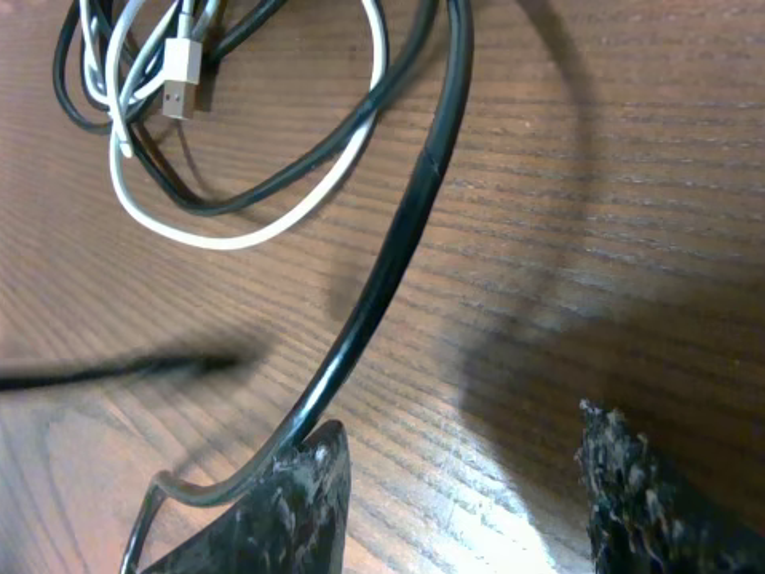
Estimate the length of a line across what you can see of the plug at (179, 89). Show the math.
Real size ≈ 2.6 cm
Opposite edges: (177, 117), (184, 39)
Size in pixels = √((184 − 177)² + (117 − 39)²) = 78 px
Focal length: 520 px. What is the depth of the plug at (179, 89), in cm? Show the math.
Depth = focal length × real size / size in pixels = 520 × 2.6 / 78 = 17.3 cm
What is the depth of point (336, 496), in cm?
8.2
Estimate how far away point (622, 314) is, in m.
0.097
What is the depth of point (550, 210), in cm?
10.6
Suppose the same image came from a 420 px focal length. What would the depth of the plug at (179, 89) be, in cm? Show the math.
Depth = focal length × real size / size in pixels = 420 × 2.6 / 78 = 14.0 cm
